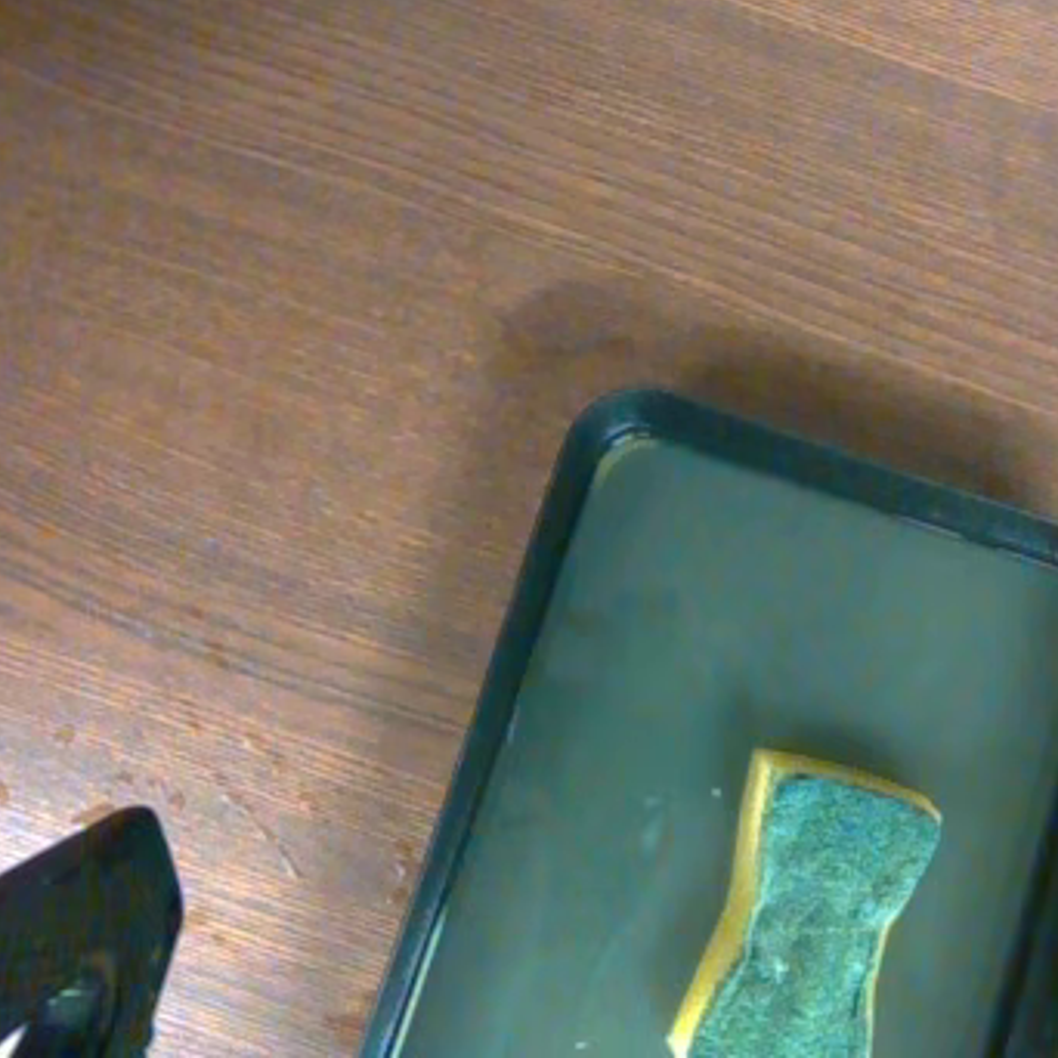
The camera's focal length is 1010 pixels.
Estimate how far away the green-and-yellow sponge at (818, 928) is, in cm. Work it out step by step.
True span ≈ 4.9 cm
Opposite edges: (726, 901), (886, 949)
Span in pixels = √((886 - 726)² + (949 - 901)²) = 167 px
Distance = focal length × true span / span in pixels = 1010 × 4.9 / 167 = 29.6 cm
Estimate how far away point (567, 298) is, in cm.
33.9
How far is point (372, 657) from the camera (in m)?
0.321
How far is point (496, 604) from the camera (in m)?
0.325
